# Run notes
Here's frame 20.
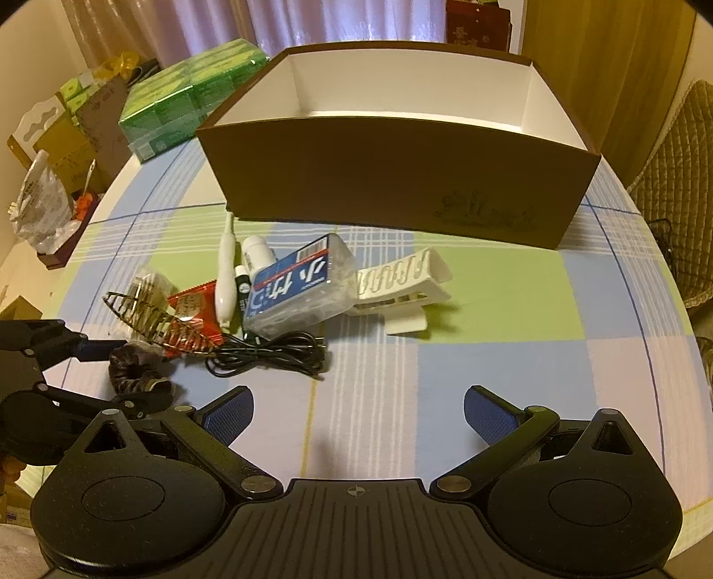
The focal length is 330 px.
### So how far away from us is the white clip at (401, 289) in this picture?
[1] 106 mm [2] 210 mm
2

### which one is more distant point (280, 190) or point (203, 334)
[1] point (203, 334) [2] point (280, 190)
2

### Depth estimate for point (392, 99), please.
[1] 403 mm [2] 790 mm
1

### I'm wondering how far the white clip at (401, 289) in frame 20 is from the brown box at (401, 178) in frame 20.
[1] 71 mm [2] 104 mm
2

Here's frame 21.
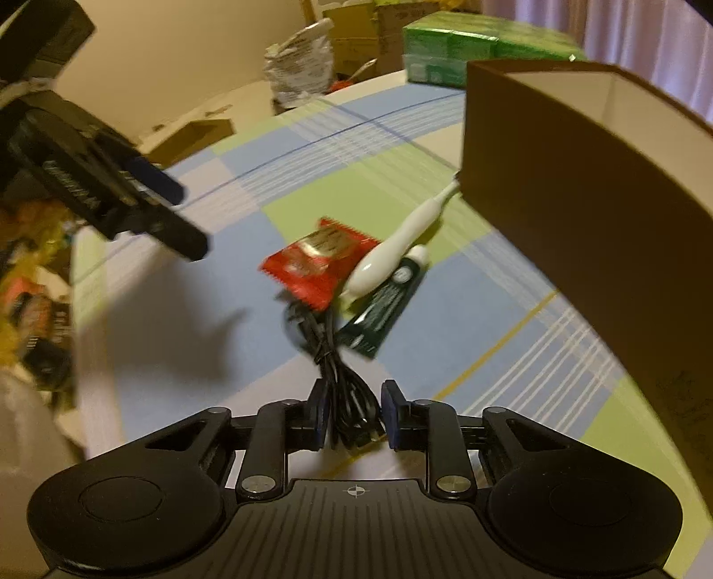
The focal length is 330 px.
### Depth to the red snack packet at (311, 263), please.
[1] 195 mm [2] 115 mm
1

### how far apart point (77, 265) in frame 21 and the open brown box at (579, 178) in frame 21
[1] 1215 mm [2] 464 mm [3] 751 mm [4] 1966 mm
2

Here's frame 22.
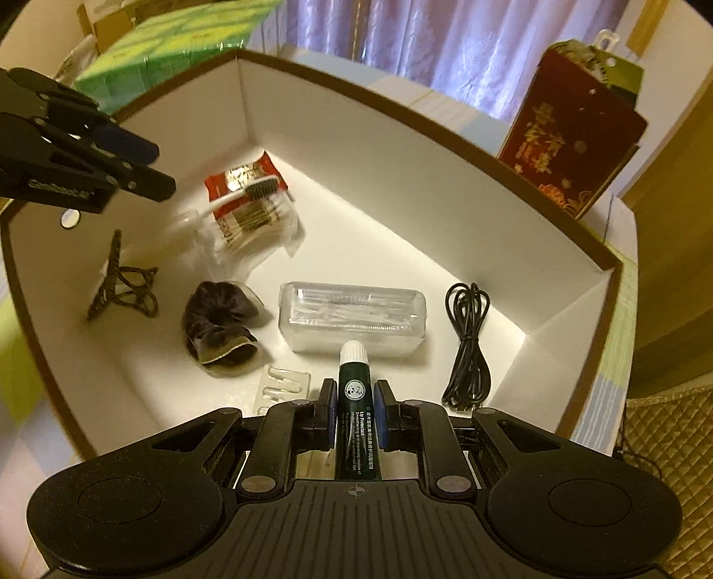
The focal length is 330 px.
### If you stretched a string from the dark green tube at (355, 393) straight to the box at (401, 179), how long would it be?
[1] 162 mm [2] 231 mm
1

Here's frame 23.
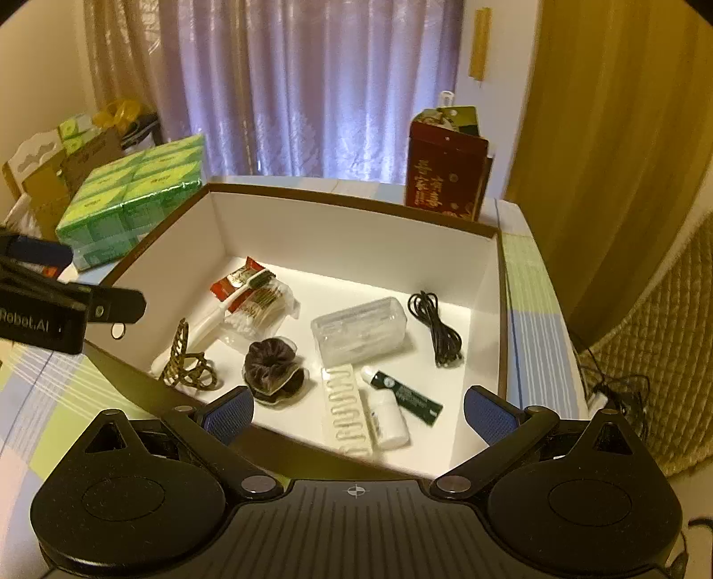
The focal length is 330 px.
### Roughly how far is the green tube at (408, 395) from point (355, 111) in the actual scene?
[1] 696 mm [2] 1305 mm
2

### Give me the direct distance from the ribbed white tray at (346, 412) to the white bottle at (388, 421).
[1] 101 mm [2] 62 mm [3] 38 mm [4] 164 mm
3

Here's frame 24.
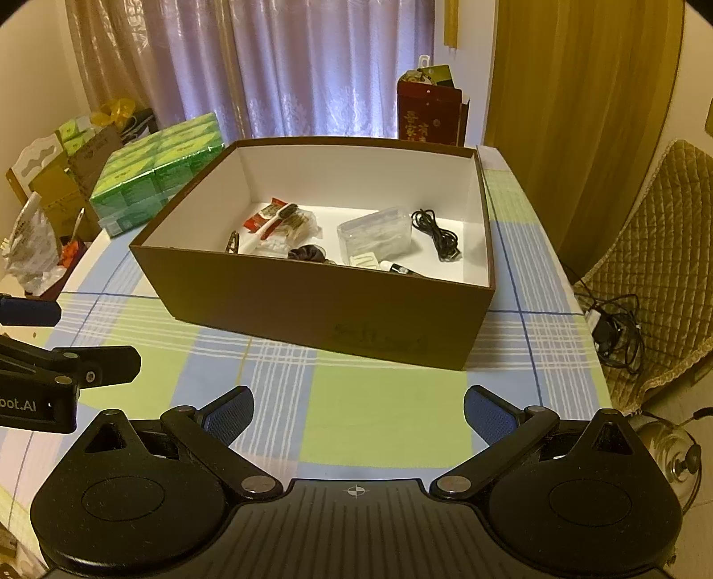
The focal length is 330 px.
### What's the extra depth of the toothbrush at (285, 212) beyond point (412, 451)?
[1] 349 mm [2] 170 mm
2

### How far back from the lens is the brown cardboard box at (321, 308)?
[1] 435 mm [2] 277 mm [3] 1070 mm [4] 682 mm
2

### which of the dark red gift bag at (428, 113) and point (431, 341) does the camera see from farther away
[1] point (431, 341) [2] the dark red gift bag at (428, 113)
2

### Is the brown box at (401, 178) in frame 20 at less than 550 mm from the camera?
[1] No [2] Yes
2

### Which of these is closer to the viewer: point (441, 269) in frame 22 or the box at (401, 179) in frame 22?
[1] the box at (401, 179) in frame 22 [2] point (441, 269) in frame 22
1

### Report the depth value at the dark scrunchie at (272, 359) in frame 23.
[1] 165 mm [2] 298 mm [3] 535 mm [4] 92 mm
2

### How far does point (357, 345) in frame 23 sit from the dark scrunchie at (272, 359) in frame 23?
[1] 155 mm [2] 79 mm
2

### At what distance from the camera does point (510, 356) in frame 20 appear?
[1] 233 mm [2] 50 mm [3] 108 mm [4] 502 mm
1

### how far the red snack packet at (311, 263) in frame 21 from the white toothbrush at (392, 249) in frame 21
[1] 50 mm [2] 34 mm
1

